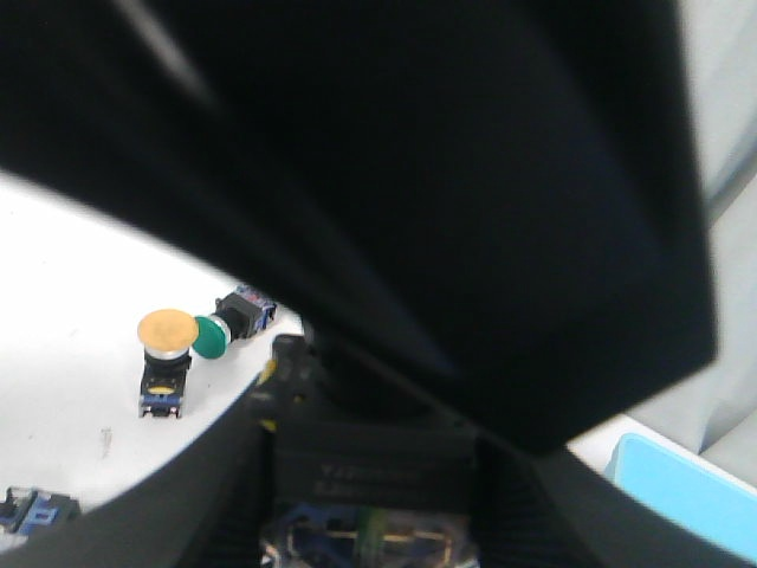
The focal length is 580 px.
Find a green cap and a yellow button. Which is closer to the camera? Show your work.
Green cap: at (208, 346), depth ≈ 47.9 cm
Yellow button: at (167, 330), depth ≈ 40.4 cm
Comparison: 40.4 < 47.9
Closer to the camera: yellow button
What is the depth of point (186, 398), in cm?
44.8
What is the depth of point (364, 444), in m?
0.088
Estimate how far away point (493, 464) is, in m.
0.089
